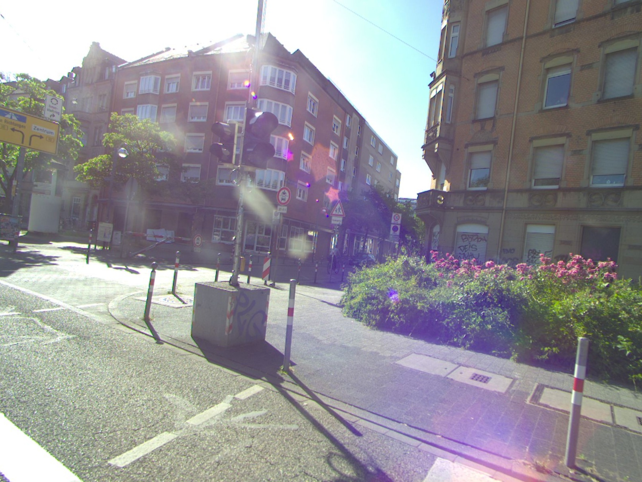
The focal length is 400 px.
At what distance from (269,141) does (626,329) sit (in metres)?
6.18

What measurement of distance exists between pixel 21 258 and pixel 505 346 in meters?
14.7

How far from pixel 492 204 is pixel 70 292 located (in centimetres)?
1665

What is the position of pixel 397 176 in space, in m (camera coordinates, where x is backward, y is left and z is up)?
(-70.65, -13.78, 11.18)

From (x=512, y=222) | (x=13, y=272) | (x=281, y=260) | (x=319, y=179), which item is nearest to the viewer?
(x=13, y=272)

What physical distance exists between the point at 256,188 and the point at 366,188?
5153 cm

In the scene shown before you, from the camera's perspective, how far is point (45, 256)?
48.8 ft

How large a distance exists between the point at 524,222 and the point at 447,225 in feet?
12.7

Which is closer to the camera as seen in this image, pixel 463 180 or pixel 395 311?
pixel 395 311

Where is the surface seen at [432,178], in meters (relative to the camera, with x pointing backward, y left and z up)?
(-22.45, -6.44, 3.48)

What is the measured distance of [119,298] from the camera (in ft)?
26.8

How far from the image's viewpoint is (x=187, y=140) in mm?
37002

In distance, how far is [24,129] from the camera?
1596cm

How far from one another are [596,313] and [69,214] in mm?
52863

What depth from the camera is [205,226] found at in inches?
1399

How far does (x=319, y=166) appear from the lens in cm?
4081

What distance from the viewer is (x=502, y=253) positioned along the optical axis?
17688mm

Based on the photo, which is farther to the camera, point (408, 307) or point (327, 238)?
point (327, 238)

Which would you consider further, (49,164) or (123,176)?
(123,176)

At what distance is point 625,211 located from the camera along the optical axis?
1414cm

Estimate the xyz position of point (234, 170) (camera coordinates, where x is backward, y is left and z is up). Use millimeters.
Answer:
(-5744, 1210, 958)

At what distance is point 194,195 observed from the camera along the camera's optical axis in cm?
2523

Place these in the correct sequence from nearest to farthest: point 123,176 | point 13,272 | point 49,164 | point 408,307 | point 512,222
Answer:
point 408,307, point 13,272, point 512,222, point 49,164, point 123,176
